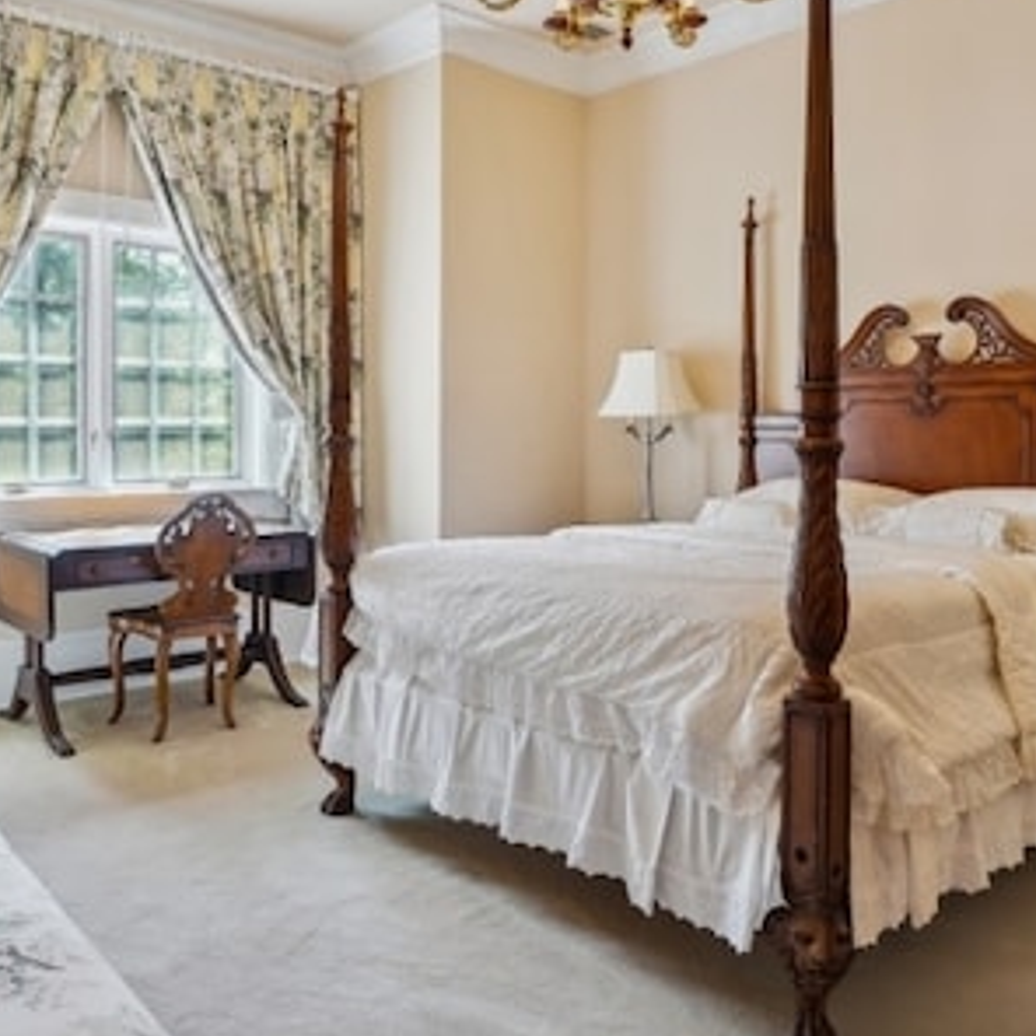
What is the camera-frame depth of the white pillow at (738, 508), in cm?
395.6
